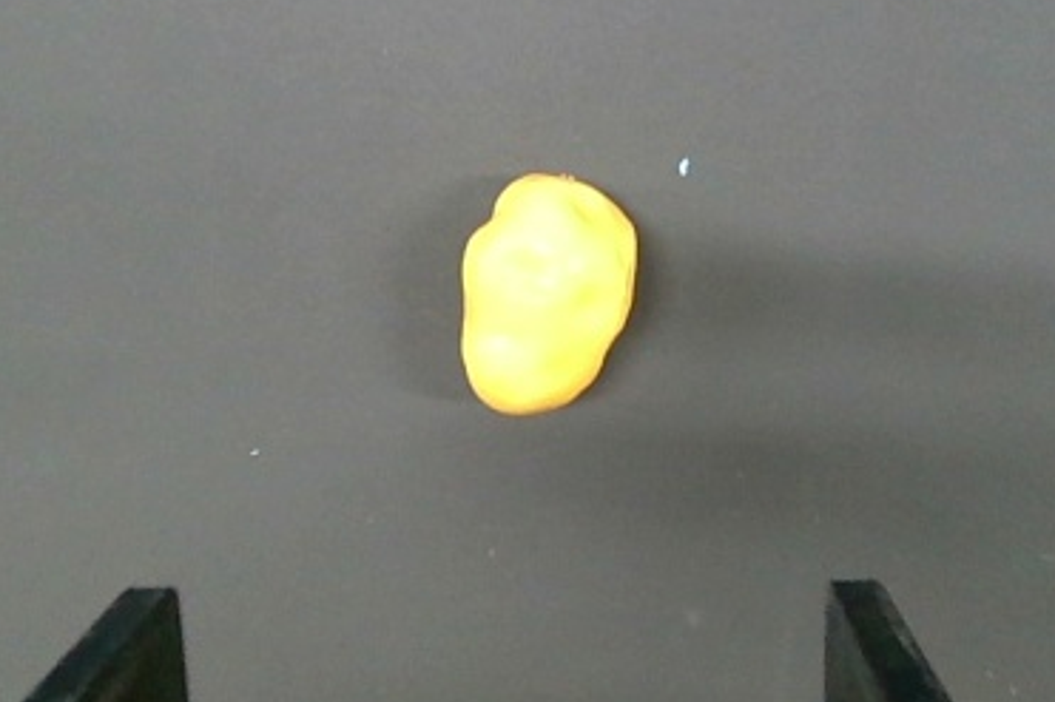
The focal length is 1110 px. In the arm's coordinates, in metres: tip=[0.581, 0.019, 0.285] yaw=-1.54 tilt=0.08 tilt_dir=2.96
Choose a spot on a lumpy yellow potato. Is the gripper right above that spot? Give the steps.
Lumpy yellow potato: at (553, 262)
Where the gripper would land: (560, 299)
Error right in the image ≈ -0.003 m
Error up in the image ≈ 0.013 m
Image right, in the arm's axes = (cos(yaw), sin(yaw)) = (cos(-1.54), sin(-1.54)) = (0.031, -1.000)
Image up, in the arm's axes = (-sin(yaw), cos(yaw)) = (1.000, 0.031)
Move = error right × image right + error up × image up = -0.003 × (0.031, -1.000) + 0.013 × (1.000, 0.031) = (0.013, 0.003) m
Goal = tip + move = (0.581, 0.019) + (0.013, 0.003) = (0.594, 0.022) m
Length of the move = √(0.013² + 0.003²) = 0.013 m
Lined up (within 0.02 m)? 0.013 < 0.02, so yes
